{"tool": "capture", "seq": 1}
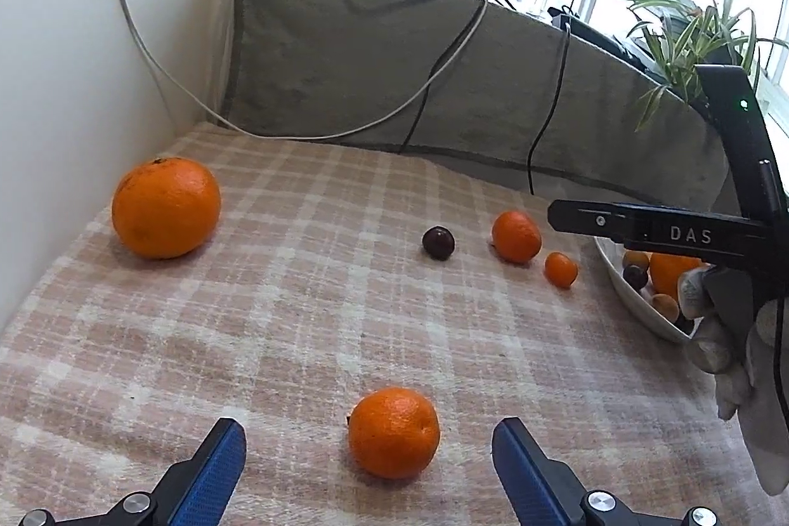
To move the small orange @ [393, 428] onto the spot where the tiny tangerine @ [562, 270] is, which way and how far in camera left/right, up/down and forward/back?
0.141 m right, 0.077 m up and 0.136 m forward.
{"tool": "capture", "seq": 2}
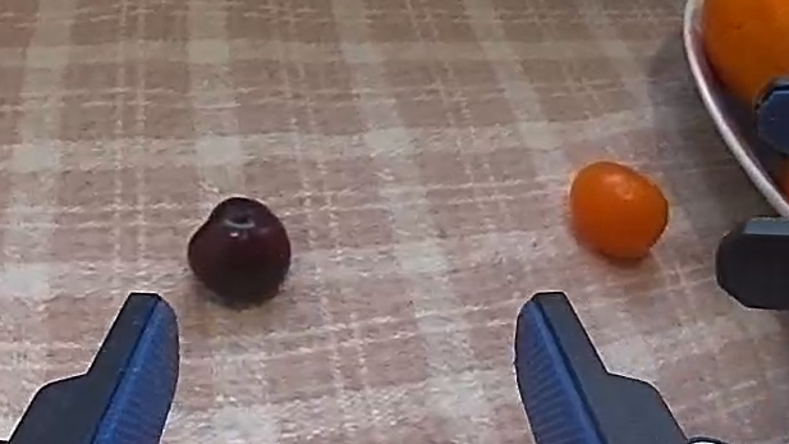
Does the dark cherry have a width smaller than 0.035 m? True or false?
True.
